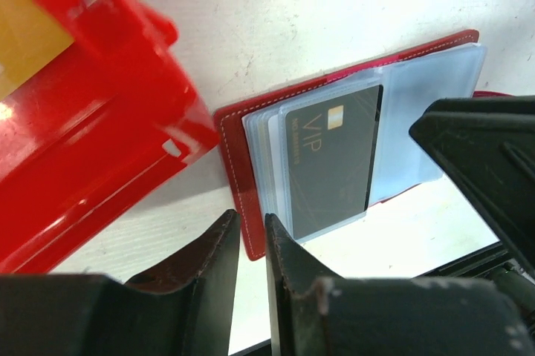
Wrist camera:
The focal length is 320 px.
Q1. To centre the gold credit card at x=7, y=37, which direction would be counterproductive to pan, right or left?
A. right
B. left
A1. A

Q2. Would the gold credit card at x=7, y=37 need a longer hook than the dark credit card at x=330, y=126 to pull it in to the camera?
A. no
B. yes
A2. A

Q3. Reading the image line by line, starting at the top like a page of text, which of the dark credit card at x=330, y=126 or the gold credit card at x=7, y=37 comes later?
A. the gold credit card
B. the dark credit card
A3. B

Q4. With x increasing to the right across the image, is the x-coordinate of the dark credit card at x=330, y=126 less than that of the gold credit card at x=7, y=37?
A. no
B. yes
A4. A

Q5. First claim: the dark credit card at x=330, y=126 is nearer the camera than the gold credit card at x=7, y=37. Second claim: the gold credit card at x=7, y=37 is nearer the camera than the dark credit card at x=330, y=126. Which is false, the first claim or the second claim?
A. the second claim
B. the first claim
A5. B

